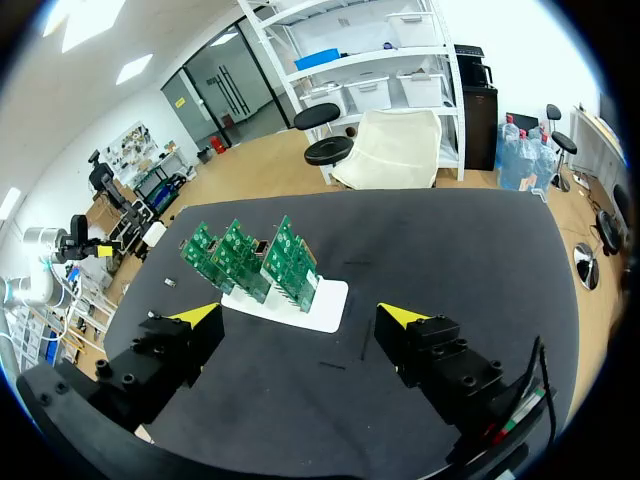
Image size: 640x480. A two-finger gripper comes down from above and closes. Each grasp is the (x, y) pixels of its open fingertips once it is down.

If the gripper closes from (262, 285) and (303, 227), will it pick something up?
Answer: Yes

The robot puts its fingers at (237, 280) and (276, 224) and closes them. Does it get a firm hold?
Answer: No

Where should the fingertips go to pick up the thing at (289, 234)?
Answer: [[259, 284], [307, 233]]

